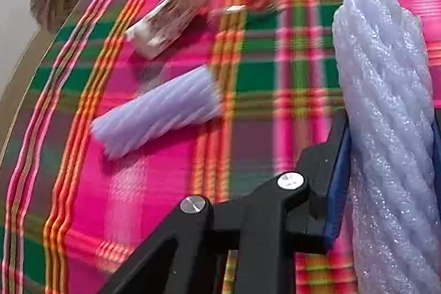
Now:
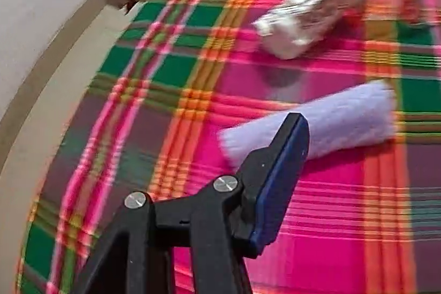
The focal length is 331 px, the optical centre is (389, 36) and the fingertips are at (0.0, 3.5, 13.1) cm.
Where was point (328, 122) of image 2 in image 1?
[158, 108]
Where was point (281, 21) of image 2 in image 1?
[138, 26]
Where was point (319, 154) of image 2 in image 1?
[158, 134]
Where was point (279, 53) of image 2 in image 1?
[147, 54]
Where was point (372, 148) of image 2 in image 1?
[205, 126]
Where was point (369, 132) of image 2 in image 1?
[194, 113]
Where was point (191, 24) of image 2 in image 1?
[92, 39]
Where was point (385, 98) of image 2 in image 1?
[207, 83]
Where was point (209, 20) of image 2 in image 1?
[105, 33]
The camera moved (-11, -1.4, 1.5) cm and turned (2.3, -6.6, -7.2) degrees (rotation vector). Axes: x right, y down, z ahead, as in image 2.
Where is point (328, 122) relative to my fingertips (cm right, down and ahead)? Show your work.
Match in image 1: (158, 108)
Lens distortion: too large to triangulate
Depth ≈ 19.3 cm
Right of the camera ≈ -3.7 cm
Down from the camera ≈ 5.2 cm
Offset = (right, down, depth) - fingertips = (-3.7, 5.2, 19.3) - (0.0, 3.5, 13.1) = (-3.7, 1.7, 6.2) cm
If I closed now, would that point be between the fingertips? no
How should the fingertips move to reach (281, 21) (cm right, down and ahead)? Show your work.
Match in image 1: (138, 26)
Lens distortion: too large to triangulate
Depth ≈ 23.4 cm
Right of the camera ≈ -8.0 cm
Down from the camera ≈ -1.1 cm
Offset = (right, down, depth) - fingertips = (-8.0, -1.1, 23.4) - (0.0, 3.5, 13.1) = (-8.0, -4.6, 10.3) cm
If I closed now, would that point be between the fingertips? no
